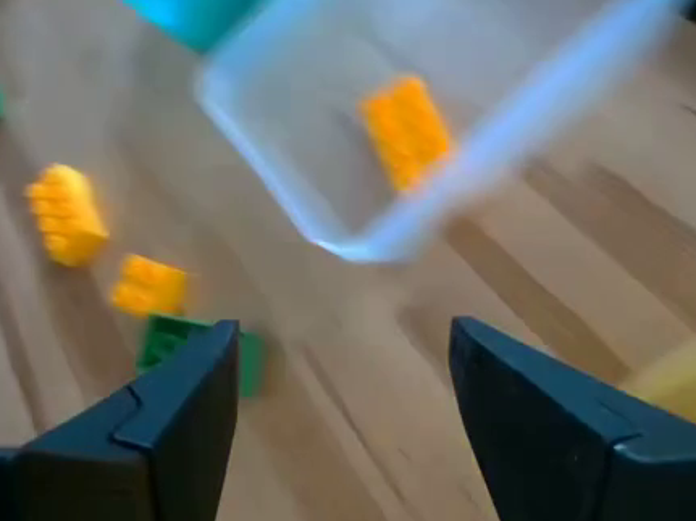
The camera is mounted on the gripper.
(1) Given a 8 centimeters finger opening, is the small yellow block @ (58, 194) too wide? (yes/no)
Solution: no
(2) Should the small yellow block @ (58, 194) go left or right if it is to be horizontally centred in this photo?
Solution: right
